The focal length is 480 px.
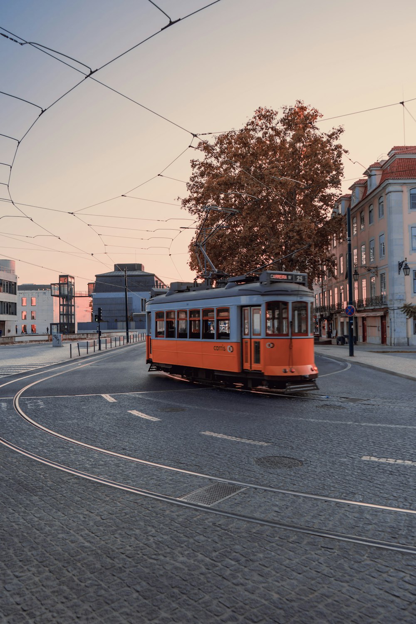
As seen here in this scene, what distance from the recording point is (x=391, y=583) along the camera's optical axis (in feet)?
11.3

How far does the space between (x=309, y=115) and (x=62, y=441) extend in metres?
31.0

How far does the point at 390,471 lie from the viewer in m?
6.00

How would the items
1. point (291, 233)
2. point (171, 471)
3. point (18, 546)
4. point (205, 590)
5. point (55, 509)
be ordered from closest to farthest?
point (205, 590) → point (18, 546) → point (55, 509) → point (171, 471) → point (291, 233)

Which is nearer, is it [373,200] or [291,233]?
[291,233]

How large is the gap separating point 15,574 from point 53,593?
46 cm

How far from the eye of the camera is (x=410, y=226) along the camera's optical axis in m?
39.4

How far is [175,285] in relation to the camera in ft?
57.6

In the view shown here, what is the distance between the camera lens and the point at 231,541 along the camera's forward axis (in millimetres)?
4141

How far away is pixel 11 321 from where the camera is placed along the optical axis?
76.4 m

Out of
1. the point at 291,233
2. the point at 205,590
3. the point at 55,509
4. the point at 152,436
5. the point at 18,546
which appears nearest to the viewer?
the point at 205,590

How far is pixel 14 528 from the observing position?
4.49 meters

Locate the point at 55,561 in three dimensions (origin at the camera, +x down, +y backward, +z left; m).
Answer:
(2.02, -3.84, 1.23)

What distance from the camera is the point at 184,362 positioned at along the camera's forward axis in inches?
631

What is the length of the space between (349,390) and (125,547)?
10820 millimetres

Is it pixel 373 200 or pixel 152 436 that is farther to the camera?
pixel 373 200

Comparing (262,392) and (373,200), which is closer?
(262,392)

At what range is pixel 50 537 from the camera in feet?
14.1

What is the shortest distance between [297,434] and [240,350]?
5434 mm

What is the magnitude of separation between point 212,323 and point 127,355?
1918 centimetres

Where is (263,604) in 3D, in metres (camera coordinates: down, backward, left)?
(1.97, -3.21, -0.38)

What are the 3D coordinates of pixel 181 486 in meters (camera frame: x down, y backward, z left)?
(2.04, -5.56, 0.31)

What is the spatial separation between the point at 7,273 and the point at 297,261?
5676cm
